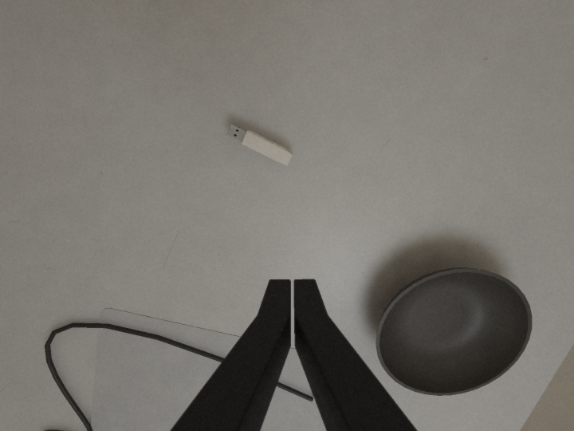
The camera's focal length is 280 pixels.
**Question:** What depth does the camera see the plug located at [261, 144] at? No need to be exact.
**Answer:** Depth: 20 cm.

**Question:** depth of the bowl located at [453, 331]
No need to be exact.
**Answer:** Maybe 25 cm.

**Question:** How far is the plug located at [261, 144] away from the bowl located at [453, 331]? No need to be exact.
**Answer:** 24 cm or so.

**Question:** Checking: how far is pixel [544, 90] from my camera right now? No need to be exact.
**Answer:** I'd say 20 cm.

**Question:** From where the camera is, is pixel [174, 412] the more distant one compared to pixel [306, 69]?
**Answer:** yes

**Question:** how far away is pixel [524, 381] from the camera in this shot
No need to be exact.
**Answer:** Pixel [524, 381] sits about 28 cm away.

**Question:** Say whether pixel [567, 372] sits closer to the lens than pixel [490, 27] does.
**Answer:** no

